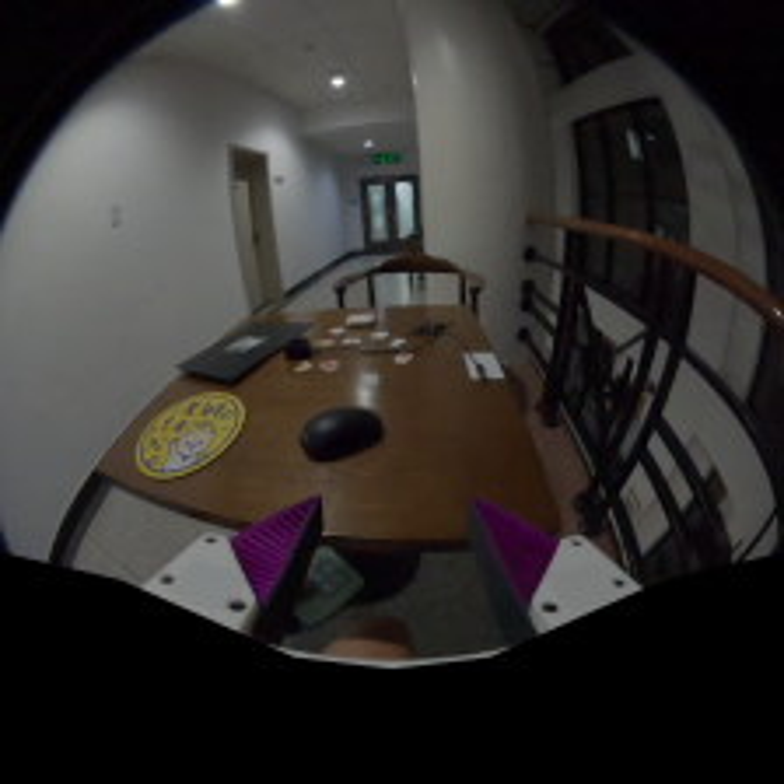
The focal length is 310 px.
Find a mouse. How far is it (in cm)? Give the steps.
Pixel: (341, 432)
Edges: (299, 434), (383, 434)
Size in the image = 383 - 299 = 84 px
Actual size: about 10.8 cm
Distance from the camera = focal length * actual size / size in the image = 310 * 10.8 / 84 = 39.9 cm
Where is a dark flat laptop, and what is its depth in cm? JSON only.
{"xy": [239, 355], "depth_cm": 63.3}
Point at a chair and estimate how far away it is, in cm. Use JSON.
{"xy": [418, 264], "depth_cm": 143.5}
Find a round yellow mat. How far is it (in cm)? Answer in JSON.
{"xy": [190, 435], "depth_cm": 40.7}
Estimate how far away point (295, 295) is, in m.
4.093
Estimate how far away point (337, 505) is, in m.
0.306
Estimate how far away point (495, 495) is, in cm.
30.4
